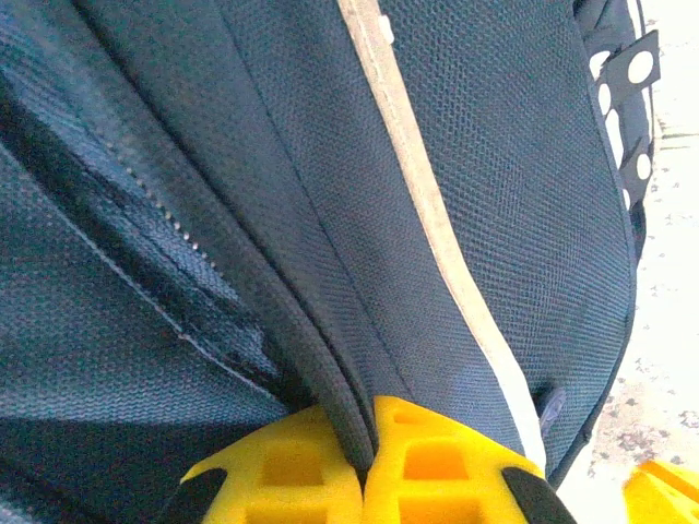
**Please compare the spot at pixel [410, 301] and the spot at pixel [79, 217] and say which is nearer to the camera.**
the spot at pixel [79, 217]

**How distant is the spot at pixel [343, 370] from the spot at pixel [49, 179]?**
approximately 0.053 m

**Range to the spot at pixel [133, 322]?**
approximately 0.068 m

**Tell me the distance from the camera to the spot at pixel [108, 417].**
approximately 0.069 m

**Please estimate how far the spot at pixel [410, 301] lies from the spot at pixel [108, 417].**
approximately 0.064 m

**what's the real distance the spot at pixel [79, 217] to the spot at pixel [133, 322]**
approximately 0.018 m

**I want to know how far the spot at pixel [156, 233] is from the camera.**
approximately 0.065 m

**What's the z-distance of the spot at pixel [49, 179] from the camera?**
approximately 0.060 m

